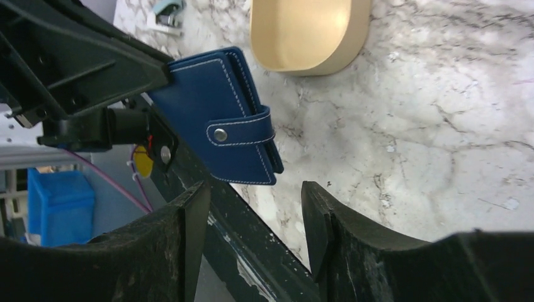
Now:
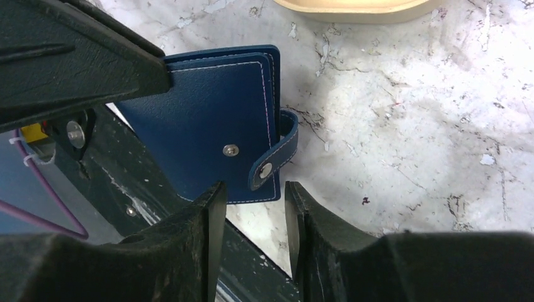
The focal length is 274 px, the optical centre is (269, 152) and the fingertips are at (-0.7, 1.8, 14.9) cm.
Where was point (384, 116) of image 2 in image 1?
[334, 127]
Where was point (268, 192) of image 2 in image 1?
[262, 176]
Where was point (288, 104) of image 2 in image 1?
[284, 124]
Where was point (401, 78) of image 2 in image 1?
[340, 103]
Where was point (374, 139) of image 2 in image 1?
[330, 142]
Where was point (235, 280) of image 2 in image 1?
[254, 257]
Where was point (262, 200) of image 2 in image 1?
[260, 183]
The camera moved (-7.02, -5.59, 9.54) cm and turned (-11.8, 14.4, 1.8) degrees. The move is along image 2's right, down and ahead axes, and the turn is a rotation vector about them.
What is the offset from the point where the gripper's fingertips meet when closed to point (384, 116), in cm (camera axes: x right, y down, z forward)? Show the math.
In image 1: (334, 127)
Lens distortion: small
Without the rotation = (334, 127) rotated by (11.8, -14.4, -1.8) degrees = (263, 68)
Shift in x = 263 - 384 = -121 px
Pixels from centre = 263 - 269 = -6 px
Depth = (focal length * move right - pixels from centre * move ahead) / shift = (274 * (-7.02) - (-6) * 9.54) / (-121) = (-1923.48 - (-57.24)) / (-121) = -1866.24 / (-121) = 15.4 cm
Right of the camera = (x - centre x) * depth / focal length = (384 - 269) * 15.4 / 274 = 6.5 cm
Down from the camera = (y - centre y) * depth / focal length = (116 - 152) * 15.4 / 274 = -2.0 cm
From the fingertips = (right, down, depth) - fingertips = (6.5, -2.0, 15.4) - (-0.7, 1.8, 14.9) = (7.2, -3.8, 0.5) cm
Between the fingers? no
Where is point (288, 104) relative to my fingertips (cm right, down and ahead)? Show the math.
In image 1: (284, 124)
Lens distortion: small
Without the rotation = (284, 124) rotated by (11.8, -14.4, -1.8) degrees = (211, 64)
Shift in x = 211 - 288 = -77 px
Pixels from centre = 211 - 269 = -58 px
Depth = (focal length * move right - pixels from centre * move ahead) / shift = (274 * (-7.02) - (-58) * 9.54) / (-77) = (-1923.48 - (-553.32)) / (-77) = -1370.16 / (-77) = 17.8 cm
Right of the camera = (x - centre x) * depth / focal length = (288 - 269) * 17.8 / 274 = 1.2 cm
Down from the camera = (y - centre y) * depth / focal length = (104 - 152) * 17.8 / 274 = -3.1 cm
From the fingertips = (right, down, depth) - fingertips = (1.2, -3.1, 17.8) - (-0.7, 1.8, 14.9) = (1.9, -4.9, 2.9) cm
Between the fingers? no
